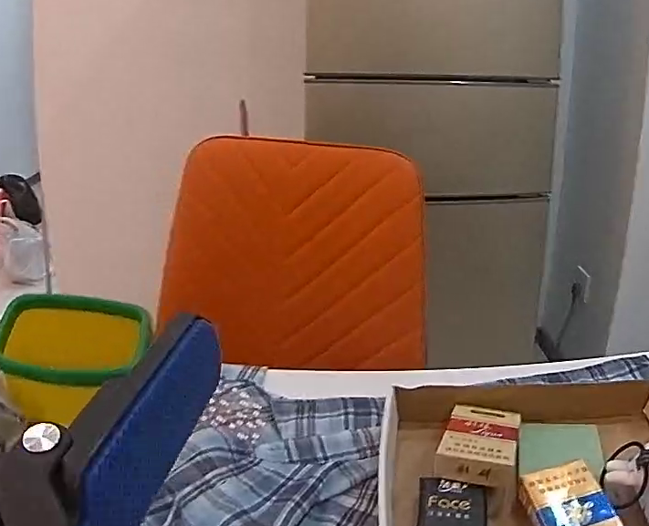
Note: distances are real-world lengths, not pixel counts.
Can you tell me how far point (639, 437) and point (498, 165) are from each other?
77.3 cm

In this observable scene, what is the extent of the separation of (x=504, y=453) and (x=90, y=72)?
160.0 cm

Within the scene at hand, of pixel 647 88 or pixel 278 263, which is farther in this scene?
pixel 647 88

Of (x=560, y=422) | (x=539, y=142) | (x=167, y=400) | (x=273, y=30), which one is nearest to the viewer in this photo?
(x=167, y=400)

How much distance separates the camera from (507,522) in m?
0.361

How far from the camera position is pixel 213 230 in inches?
30.34

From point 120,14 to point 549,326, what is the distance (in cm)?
168.7

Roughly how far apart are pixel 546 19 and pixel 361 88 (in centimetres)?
40.0

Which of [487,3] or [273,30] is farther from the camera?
[273,30]

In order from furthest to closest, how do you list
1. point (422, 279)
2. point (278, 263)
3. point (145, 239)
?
1. point (145, 239)
2. point (278, 263)
3. point (422, 279)

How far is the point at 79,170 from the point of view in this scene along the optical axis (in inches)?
65.91

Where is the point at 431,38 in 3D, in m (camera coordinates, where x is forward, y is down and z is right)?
(0.997, -0.428, 0.197)

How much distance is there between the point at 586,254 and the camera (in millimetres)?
1479

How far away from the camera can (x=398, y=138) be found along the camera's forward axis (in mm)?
1079

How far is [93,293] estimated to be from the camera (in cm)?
186.1

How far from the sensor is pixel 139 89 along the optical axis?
156.1 centimetres

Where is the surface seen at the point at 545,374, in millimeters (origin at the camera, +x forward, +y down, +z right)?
(535, 120, 218)

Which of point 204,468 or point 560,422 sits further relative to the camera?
point 560,422

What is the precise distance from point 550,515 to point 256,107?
56.06 inches

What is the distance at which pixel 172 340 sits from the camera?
0.341ft

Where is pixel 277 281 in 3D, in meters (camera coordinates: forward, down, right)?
(0.761, 0.026, -0.063)

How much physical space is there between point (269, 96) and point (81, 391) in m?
1.285

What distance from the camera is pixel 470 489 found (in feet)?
1.219
